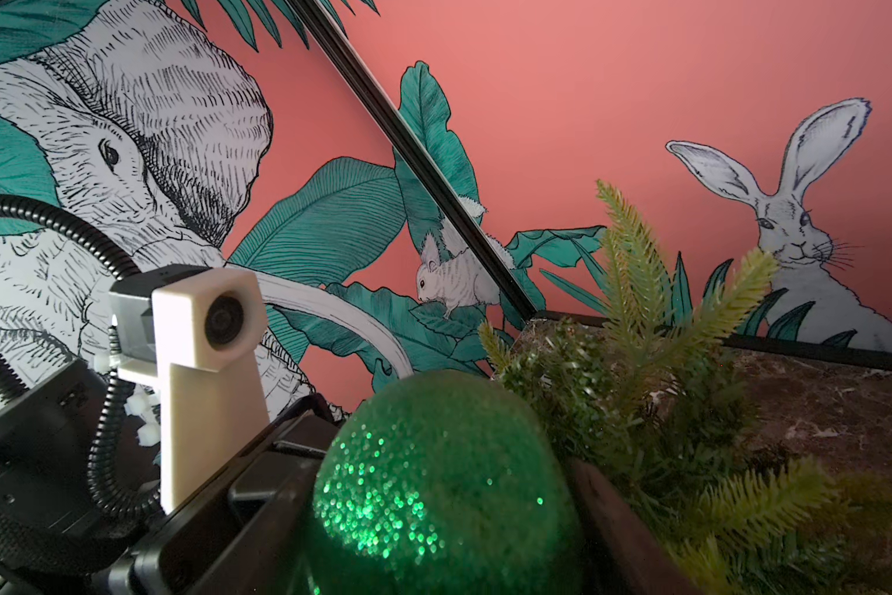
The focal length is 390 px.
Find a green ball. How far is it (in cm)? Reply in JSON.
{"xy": [442, 499], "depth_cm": 6.6}
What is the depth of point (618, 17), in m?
0.401
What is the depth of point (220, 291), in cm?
14.3
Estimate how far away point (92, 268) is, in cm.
55.5
